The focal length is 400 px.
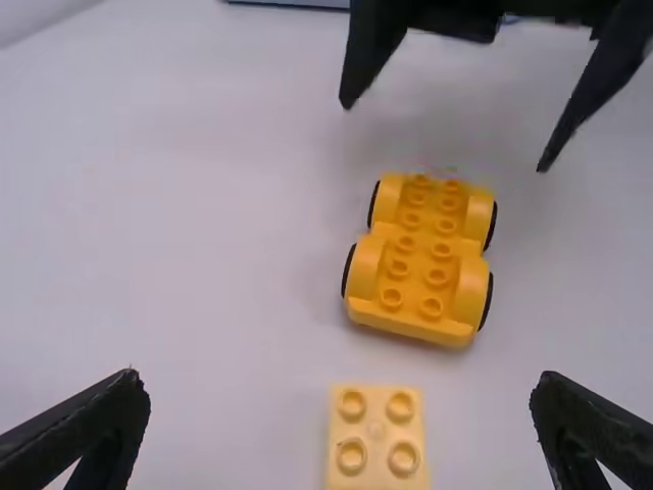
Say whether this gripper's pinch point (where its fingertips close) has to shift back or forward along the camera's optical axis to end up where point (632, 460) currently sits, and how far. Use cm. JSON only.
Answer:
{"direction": "back", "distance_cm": 3.1}

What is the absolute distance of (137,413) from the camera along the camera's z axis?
0.297 feet

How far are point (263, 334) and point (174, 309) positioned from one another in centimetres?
4.6

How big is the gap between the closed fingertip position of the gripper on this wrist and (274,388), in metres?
0.074

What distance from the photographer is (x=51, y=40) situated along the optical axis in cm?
42.3

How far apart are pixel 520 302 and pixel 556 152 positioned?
0.071m

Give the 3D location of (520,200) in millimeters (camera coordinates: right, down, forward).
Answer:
(112, -29, 240)

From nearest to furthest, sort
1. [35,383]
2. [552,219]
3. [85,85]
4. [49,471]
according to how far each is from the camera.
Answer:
[49,471]
[35,383]
[552,219]
[85,85]

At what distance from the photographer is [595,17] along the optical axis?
0.189 m

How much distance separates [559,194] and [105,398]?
256mm

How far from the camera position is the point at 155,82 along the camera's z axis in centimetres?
35.2

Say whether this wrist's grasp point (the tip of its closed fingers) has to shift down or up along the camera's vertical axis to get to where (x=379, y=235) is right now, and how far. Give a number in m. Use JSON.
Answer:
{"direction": "up", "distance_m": 0.041}

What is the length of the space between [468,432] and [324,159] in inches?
7.29

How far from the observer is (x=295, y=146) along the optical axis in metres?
0.280

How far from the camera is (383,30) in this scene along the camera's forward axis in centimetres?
19.4

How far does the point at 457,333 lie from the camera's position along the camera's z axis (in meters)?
0.155

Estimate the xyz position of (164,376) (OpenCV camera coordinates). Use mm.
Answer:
(-71, 53, 165)

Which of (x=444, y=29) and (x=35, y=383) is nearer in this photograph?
(x=35, y=383)

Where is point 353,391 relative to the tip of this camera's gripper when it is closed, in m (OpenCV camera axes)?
(0.006, 0.015, 0.042)

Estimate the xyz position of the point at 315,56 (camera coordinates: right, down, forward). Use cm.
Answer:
(-1.9, -18.7, 38.5)

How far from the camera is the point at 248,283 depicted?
198 mm

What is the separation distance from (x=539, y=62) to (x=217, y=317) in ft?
1.235

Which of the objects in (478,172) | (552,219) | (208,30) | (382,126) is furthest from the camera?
(208,30)

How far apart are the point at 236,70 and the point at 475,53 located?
0.763ft

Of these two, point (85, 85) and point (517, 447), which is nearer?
point (517, 447)

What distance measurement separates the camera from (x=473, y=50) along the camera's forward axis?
39.4 cm

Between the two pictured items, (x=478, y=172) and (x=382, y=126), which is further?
(x=382, y=126)
